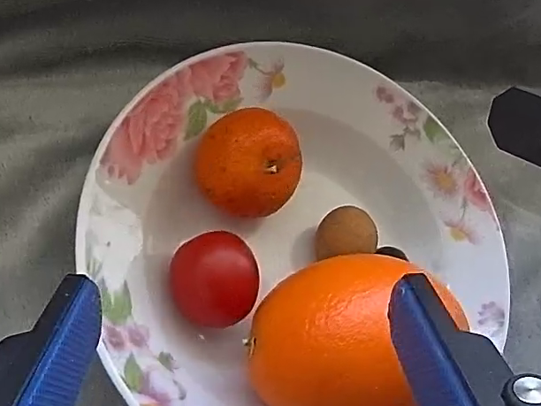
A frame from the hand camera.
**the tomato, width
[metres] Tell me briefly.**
It measures about 0.031 m.

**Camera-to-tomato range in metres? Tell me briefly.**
Close to 0.177 m.

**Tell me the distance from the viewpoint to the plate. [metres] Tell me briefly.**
Its depth is about 0.242 m.

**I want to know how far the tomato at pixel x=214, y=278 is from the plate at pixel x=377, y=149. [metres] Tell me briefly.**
The distance is about 0.104 m.

